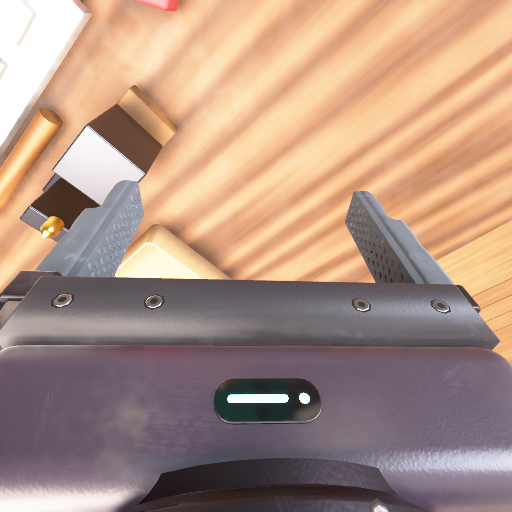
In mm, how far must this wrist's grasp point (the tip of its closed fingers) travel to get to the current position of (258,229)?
283

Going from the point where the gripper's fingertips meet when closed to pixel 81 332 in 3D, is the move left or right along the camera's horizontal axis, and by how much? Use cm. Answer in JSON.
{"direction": "left", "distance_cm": 3.2}

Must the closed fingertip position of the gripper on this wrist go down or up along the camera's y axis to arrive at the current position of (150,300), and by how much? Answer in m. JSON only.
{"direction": "down", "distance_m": 0.039}

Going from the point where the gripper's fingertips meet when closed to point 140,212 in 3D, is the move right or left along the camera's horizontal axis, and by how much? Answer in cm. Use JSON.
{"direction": "left", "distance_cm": 5.5}

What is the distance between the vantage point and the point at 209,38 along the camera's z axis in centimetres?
30.0

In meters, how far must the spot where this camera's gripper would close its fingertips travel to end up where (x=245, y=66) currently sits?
0.231

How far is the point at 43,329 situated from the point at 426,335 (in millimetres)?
84

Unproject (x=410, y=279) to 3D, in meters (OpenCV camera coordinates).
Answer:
(0.055, 0.008, 0.106)

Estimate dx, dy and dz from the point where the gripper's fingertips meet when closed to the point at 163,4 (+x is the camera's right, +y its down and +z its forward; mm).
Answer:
(-71, -177, 84)

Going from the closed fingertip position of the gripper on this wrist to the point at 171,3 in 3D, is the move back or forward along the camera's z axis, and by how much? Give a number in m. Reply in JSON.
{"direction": "forward", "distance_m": 0.094}

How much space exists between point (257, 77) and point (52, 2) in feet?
0.629

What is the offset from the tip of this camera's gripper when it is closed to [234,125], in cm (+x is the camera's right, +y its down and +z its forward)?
(-2.1, -12.5, 19.1)

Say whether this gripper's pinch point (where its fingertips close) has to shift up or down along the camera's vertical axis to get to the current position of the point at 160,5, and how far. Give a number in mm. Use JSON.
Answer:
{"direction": "up", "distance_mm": 176}

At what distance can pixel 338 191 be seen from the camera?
41.1 cm

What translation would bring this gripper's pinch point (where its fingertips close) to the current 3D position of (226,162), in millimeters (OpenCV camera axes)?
(-33, -90, 218)

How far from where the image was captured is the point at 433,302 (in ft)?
0.252

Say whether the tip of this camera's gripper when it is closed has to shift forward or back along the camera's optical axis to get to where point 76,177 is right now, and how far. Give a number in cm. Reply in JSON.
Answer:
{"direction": "forward", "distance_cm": 11.4}

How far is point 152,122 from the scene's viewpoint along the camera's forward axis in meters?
0.323

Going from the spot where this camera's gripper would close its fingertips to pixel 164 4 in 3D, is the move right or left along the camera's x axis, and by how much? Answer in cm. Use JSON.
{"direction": "left", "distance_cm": 7.0}

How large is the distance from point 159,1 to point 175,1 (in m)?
0.034
